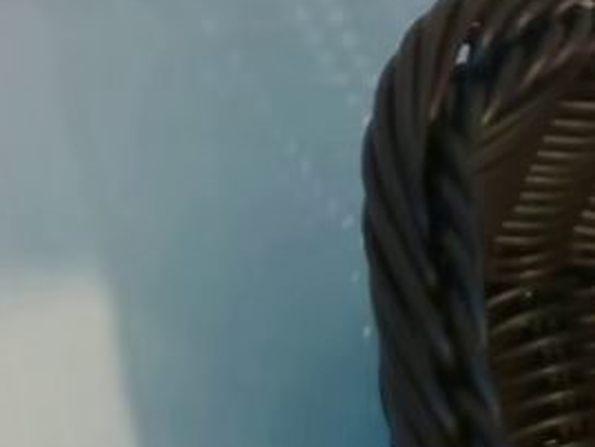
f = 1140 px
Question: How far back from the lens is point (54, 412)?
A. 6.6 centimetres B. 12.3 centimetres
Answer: B

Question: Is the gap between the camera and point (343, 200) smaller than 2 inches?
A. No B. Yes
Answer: A

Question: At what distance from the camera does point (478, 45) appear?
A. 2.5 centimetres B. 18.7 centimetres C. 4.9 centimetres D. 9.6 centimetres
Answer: D

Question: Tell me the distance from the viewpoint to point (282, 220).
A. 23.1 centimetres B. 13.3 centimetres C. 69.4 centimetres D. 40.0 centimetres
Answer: B

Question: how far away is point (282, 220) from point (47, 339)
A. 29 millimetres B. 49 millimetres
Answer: A

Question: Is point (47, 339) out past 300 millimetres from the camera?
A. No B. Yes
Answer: A

